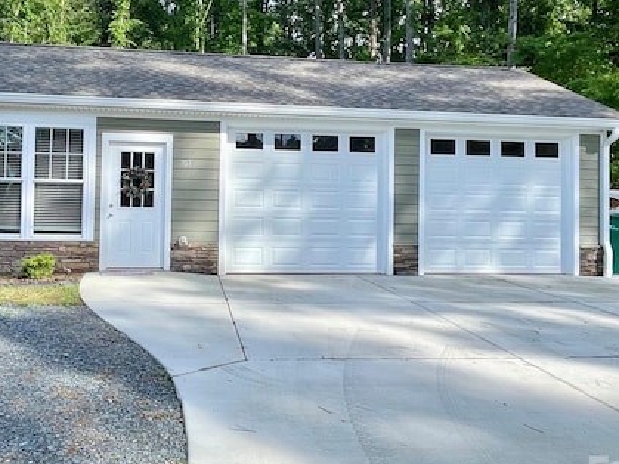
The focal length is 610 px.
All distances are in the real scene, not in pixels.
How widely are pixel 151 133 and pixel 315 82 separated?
3.46m

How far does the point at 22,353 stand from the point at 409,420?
3.10 metres

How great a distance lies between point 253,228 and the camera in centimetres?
951

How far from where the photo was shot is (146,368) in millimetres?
4621

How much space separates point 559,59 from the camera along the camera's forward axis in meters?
20.6

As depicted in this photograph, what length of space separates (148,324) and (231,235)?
3634 millimetres

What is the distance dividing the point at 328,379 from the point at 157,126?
568 cm

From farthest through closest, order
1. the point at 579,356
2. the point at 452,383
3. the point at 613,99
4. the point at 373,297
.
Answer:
the point at 613,99 → the point at 373,297 → the point at 579,356 → the point at 452,383

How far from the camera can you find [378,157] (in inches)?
387

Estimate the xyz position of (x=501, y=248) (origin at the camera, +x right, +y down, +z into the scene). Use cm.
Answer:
(316, 26, 1035)

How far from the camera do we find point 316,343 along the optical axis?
547 centimetres

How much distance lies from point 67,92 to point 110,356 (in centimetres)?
510

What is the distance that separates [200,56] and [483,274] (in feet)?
22.2

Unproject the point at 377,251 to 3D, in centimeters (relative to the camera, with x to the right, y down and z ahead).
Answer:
(108, 31, 995)

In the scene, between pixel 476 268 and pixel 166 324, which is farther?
pixel 476 268

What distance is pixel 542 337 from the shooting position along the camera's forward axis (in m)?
6.00

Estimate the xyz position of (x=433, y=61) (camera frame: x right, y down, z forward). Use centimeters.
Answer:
(489, -676, 2397)

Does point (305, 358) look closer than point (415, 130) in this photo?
Yes

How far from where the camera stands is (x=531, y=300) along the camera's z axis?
7909 millimetres

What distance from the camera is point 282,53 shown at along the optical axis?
28.4 metres

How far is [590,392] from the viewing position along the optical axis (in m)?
4.51

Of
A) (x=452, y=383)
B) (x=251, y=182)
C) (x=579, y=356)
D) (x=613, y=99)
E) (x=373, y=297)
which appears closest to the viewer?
(x=452, y=383)

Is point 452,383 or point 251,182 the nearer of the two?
point 452,383
